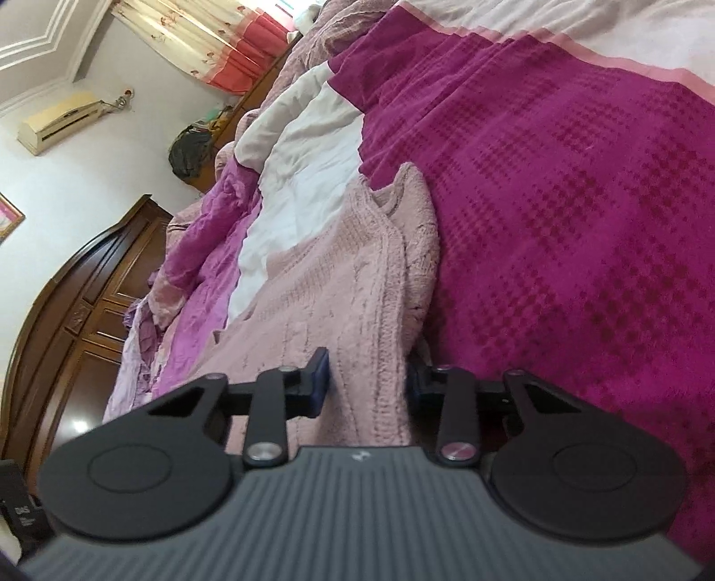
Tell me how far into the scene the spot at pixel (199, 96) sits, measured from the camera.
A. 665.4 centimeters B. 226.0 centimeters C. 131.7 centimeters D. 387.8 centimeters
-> B. 226.0 centimeters
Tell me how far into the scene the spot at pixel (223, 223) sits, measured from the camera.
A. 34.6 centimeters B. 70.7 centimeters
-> B. 70.7 centimeters
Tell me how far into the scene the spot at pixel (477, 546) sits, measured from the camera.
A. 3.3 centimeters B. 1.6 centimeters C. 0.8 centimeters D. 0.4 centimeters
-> A. 3.3 centimeters
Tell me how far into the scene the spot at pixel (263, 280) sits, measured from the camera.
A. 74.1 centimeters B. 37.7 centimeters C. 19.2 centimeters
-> B. 37.7 centimeters
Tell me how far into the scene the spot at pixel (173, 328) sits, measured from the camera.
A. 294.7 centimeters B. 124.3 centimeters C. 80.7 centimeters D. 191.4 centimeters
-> C. 80.7 centimeters
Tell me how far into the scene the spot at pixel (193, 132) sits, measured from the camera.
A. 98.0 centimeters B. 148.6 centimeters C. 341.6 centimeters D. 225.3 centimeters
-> D. 225.3 centimeters
